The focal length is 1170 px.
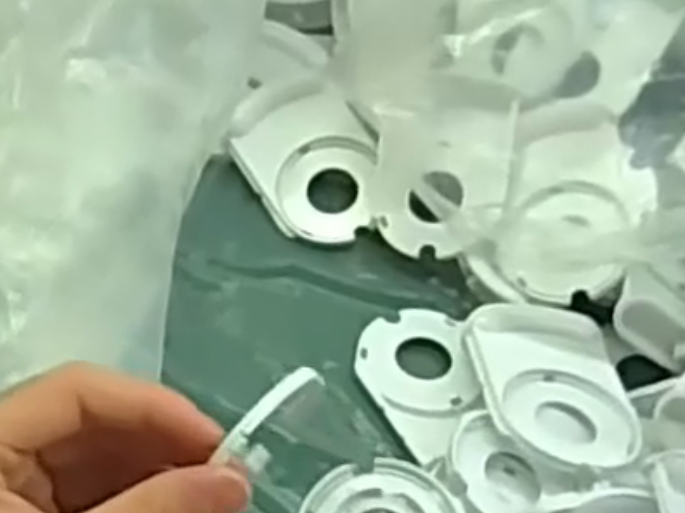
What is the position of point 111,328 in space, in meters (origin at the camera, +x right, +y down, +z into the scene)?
(-0.087, 0.027, 0.435)

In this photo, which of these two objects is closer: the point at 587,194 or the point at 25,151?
the point at 25,151

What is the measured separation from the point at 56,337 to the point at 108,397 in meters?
0.12

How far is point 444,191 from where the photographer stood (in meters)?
0.52

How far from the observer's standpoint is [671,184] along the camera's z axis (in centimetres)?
50.3

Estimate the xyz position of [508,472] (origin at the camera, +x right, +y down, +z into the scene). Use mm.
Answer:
(62, 81, 446)

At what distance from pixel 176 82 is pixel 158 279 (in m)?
0.08

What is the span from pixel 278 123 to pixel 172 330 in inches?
5.20

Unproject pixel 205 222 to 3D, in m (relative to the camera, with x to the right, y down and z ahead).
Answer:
(-0.062, -0.016, 0.531)

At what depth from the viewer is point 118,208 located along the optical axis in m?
0.45

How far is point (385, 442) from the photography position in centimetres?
46.1

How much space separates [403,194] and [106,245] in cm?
14.1

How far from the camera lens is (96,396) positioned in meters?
0.31

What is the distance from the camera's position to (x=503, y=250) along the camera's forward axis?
20.32 inches

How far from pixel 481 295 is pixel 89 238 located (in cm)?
17.1

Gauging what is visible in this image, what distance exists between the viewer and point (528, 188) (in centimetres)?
51.6

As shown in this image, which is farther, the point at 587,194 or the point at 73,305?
the point at 587,194

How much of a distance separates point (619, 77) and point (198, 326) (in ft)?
0.69

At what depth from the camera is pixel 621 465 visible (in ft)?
1.44

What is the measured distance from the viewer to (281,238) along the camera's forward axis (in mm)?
534
